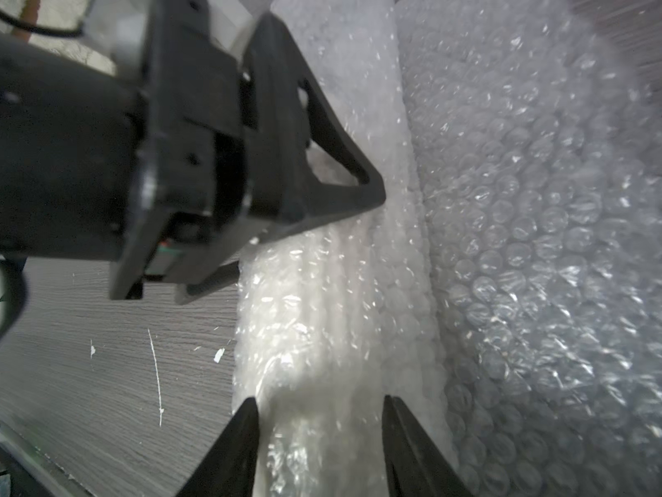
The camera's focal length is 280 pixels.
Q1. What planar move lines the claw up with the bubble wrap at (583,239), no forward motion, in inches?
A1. Right 4.0 inches / up 1.7 inches

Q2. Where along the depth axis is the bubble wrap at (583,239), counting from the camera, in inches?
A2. 4.3 inches

